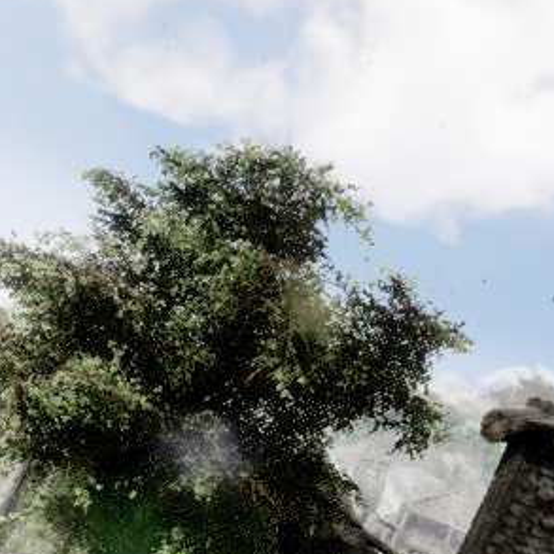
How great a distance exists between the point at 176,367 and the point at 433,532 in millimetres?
54379

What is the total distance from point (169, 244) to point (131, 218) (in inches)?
54.9

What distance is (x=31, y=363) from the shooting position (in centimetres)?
858

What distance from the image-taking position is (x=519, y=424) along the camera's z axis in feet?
30.8

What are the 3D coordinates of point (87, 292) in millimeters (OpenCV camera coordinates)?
(-3417, 356, 10942)

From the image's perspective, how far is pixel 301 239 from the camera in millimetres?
12815

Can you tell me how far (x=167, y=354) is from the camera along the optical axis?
1233 centimetres

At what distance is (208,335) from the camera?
12.9 metres

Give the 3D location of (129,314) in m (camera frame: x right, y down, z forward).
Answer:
(-2.85, 0.81, 11.64)

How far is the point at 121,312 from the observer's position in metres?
10.8

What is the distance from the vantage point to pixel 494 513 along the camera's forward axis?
9.29 metres

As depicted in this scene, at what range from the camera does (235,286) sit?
11.2m

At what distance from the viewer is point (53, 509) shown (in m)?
10.7

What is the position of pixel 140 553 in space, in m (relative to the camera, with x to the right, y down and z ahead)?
(-4.71, 9.59, 19.57)
